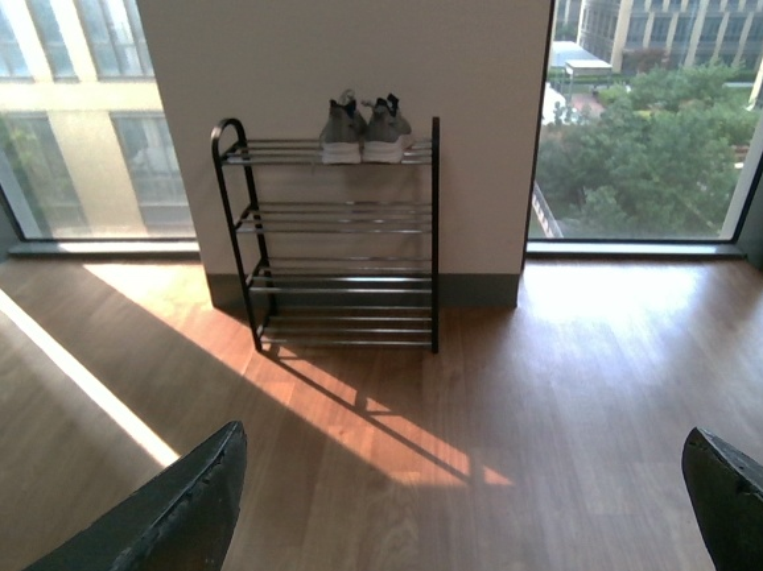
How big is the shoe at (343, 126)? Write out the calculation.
True size ≈ 15.3 cm
Endpoints: (343, 92), (343, 162)
Size in the image = 162 - 92 = 70 px
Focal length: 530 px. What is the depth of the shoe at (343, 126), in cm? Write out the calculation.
Depth = focal length × true size / size in the image = 530 × 15.3 / 70 = 115.8 cm
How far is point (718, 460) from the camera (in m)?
0.089
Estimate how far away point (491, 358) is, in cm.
129.5
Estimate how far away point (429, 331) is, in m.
1.396
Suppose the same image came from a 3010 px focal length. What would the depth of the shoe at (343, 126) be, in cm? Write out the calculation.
Depth = focal length × true size / size in the image = 3010 × 15.3 / 70 = 657.9 cm
